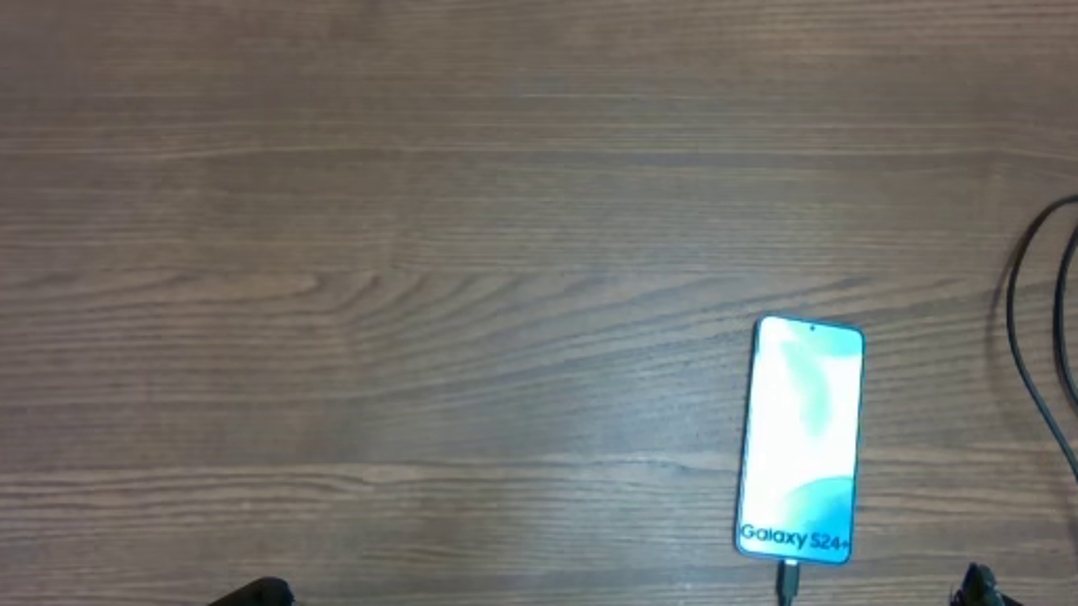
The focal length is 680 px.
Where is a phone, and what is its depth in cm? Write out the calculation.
Location: (802, 437)
Edge pixels: (793, 559), (807, 322)
Span in the image = sqrt((807 - 793)^2 + (559 - 322)^2) = 237 px
Real span: about 15.6 cm
Distance = focal length * real span / span in the image = 680 * 15.6 / 237 = 44.8 cm
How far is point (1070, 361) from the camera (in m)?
0.487
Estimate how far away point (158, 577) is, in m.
0.396
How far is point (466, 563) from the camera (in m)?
0.416
